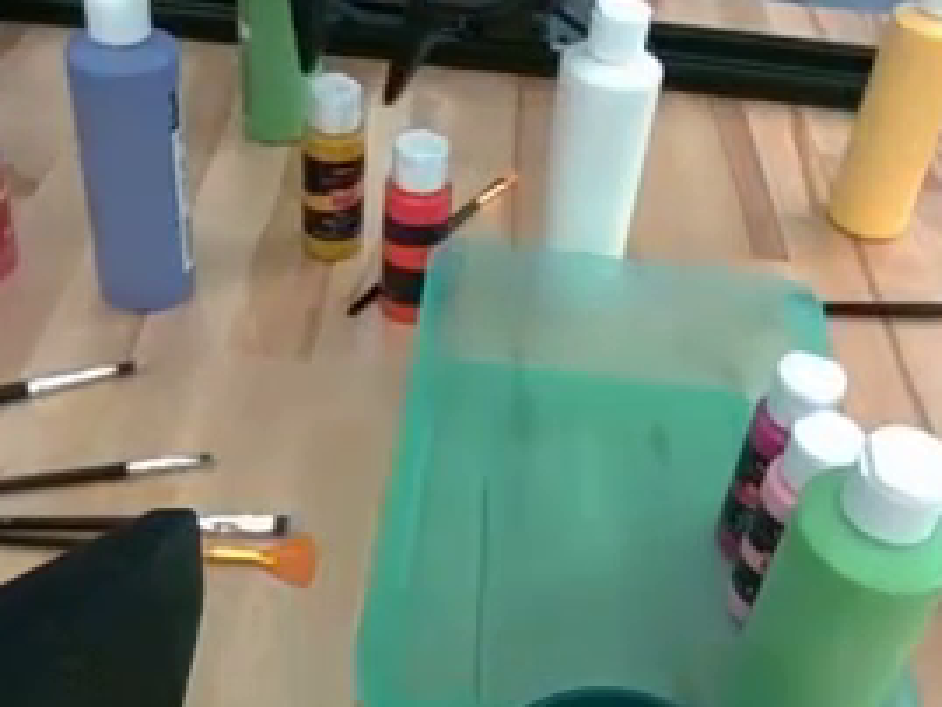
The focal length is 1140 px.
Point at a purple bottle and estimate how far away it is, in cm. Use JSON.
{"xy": [120, 50], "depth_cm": 49.2}
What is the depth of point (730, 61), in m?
0.842
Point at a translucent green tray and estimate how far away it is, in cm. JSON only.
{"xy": [593, 358], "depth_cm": 57.6}
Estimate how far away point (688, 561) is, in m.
0.494
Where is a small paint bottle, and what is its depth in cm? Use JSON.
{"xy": [414, 225], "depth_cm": 55.5}
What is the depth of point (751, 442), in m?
0.452
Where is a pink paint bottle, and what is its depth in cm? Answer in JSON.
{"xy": [810, 376], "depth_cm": 43.2}
